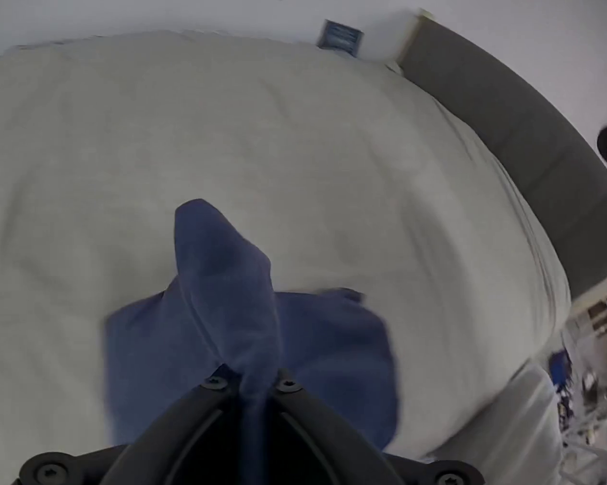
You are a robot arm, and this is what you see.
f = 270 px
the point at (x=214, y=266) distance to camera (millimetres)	134
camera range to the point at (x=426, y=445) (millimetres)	234
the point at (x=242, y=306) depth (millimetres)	126
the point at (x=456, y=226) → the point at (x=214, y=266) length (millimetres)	462
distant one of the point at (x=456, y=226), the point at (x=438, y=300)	point at (x=456, y=226)
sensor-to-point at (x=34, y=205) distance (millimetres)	200
